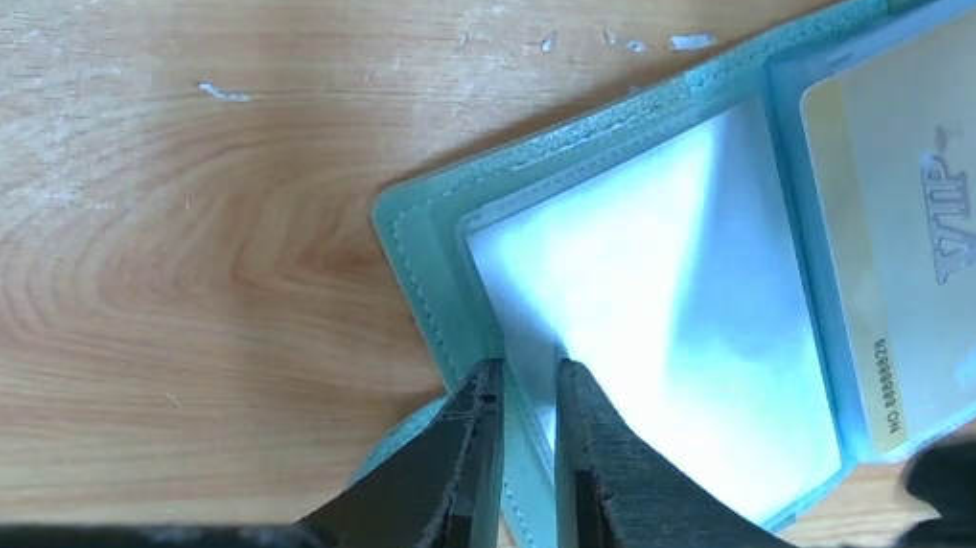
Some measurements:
Must the wallet at (737, 240) go left or right to be in the horizontal centre of the picture? left
is the card holder at (438, 207) right of your jaws? no
Would the gripper's fingertips be short of the card holder at (438, 207) after a 4cm push forward? no
